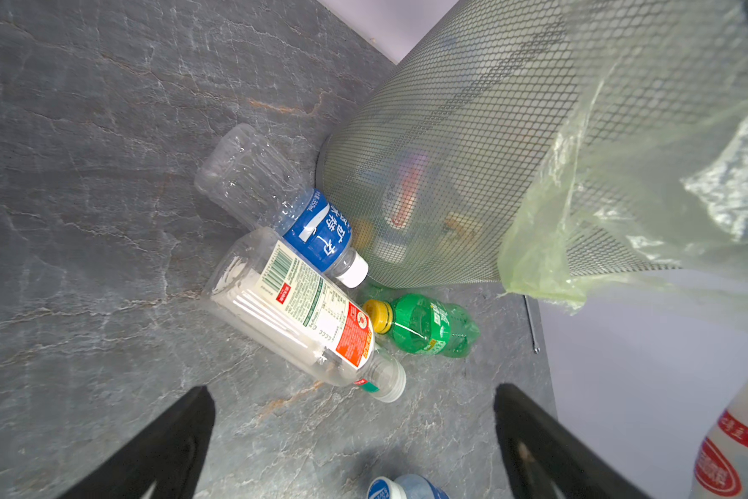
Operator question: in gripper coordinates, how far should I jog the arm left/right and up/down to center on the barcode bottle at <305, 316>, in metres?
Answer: 0.028 left, then 0.045 down
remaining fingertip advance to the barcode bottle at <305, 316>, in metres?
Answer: 0.092
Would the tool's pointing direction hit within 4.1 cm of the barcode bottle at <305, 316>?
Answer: no
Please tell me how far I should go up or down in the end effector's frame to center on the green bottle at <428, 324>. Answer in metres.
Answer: 0.123 down
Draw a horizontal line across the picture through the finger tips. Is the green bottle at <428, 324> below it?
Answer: no
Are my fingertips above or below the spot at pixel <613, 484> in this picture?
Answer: above
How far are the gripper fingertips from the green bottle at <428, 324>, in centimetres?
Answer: 22.9
